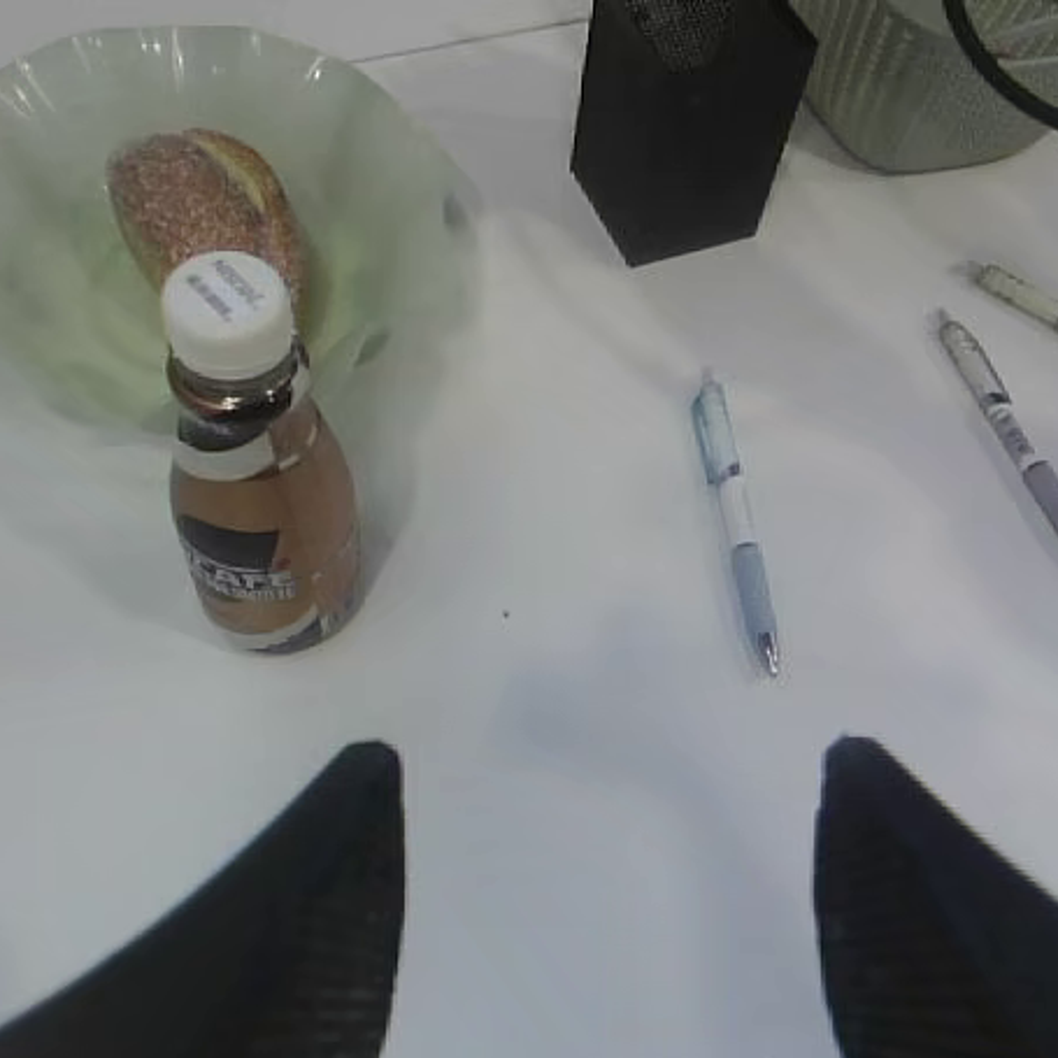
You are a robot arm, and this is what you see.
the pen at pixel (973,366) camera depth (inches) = 21.1
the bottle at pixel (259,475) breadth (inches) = 1.9
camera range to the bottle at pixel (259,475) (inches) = 13.1
